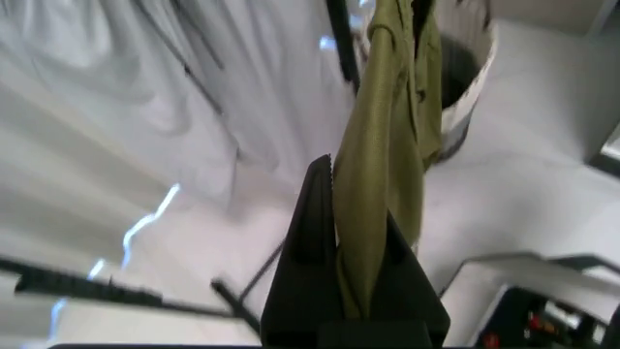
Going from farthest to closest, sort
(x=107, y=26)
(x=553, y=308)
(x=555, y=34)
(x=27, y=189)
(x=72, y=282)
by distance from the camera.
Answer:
1. (x=555, y=34)
2. (x=27, y=189)
3. (x=553, y=308)
4. (x=72, y=282)
5. (x=107, y=26)

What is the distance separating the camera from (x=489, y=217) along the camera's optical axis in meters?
1.033

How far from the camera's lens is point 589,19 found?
1.221 m

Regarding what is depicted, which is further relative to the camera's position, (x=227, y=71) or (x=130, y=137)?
(x=130, y=137)

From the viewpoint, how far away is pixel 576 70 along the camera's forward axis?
1.192 meters

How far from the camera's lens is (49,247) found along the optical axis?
3.564 feet

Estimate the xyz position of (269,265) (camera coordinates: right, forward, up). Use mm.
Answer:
(-142, 1165, -330)

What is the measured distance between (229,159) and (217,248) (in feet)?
2.366

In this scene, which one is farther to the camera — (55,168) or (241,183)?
(241,183)

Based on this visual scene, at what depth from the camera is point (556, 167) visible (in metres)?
1.048

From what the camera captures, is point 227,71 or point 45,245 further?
point 45,245

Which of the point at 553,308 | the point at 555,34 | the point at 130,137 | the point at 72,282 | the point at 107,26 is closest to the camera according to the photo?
the point at 107,26

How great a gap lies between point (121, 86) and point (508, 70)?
1390mm

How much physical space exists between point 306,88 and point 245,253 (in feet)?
2.956

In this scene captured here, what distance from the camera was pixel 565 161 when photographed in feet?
3.437

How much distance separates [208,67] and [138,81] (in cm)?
14.4

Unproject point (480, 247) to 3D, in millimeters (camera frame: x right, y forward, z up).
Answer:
(548, 998, -229)

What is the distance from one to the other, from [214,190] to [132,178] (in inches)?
26.73

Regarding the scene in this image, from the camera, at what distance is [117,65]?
0.459m

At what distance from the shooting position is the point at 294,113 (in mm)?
517

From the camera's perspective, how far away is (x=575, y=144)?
1.063 meters

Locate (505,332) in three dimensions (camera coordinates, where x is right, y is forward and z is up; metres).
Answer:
(0.429, 0.679, -0.340)

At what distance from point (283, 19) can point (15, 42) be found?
0.363m
